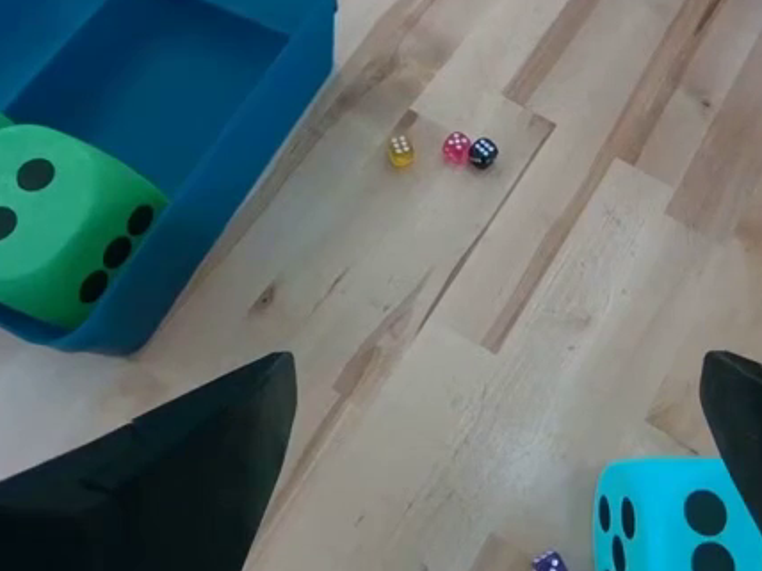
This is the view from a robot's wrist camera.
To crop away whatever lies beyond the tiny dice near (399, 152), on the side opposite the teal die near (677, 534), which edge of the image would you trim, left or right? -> left
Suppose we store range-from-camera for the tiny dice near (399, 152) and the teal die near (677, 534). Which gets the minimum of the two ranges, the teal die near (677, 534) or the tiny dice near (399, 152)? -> the teal die
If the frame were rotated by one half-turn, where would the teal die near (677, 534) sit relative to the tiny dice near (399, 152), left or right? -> left
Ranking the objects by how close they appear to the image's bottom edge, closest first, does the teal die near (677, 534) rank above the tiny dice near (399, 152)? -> yes
